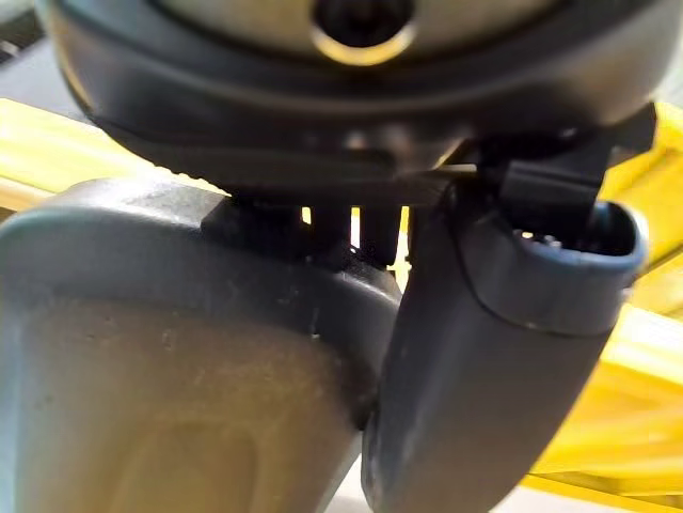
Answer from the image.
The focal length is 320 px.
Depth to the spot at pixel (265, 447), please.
0.092 metres

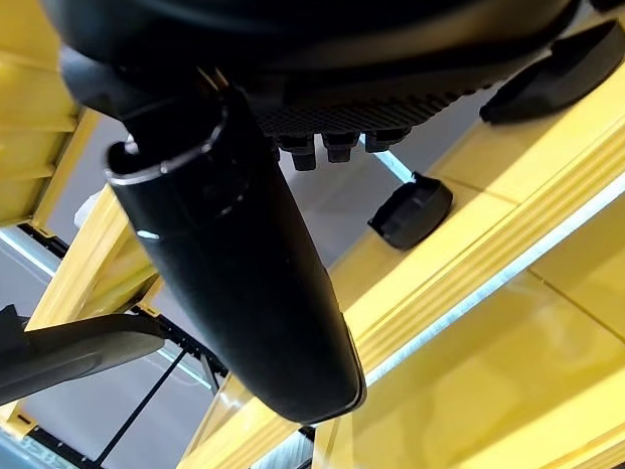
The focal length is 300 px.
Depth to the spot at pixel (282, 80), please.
0.055 metres

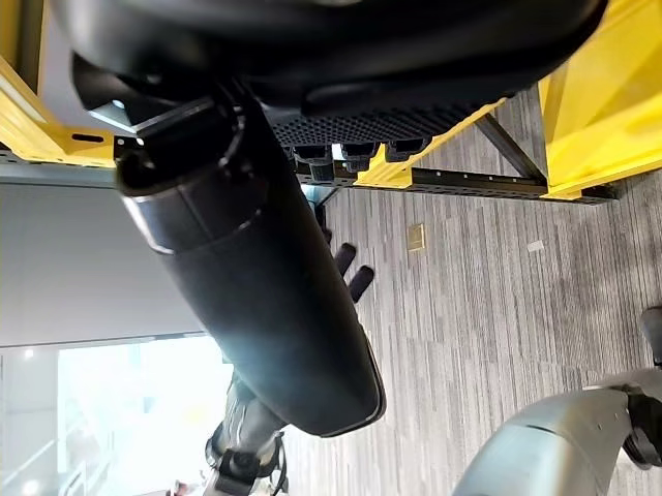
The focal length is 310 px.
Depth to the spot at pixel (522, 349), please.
0.881 metres

